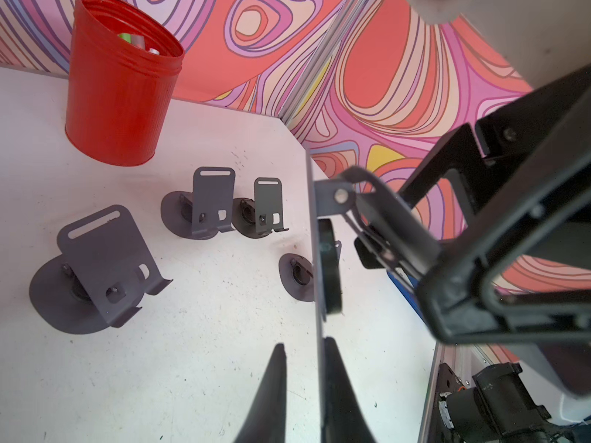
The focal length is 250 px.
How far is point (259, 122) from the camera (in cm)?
69.1
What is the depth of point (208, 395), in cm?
24.2
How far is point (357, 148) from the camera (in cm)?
73.4
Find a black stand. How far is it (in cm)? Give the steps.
Pixel: (89, 287)
Opposite edges: (62, 228), (122, 325)
Apparent size = sqrt((122 - 62)**2 + (325 - 228)**2) = 114 px
Actual size ~ 8.6 cm
Depth = focal length * actual size / apparent size = 250 * 8.6 / 114 = 18.9 cm
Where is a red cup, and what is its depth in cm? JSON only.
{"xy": [121, 79], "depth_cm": 27.0}
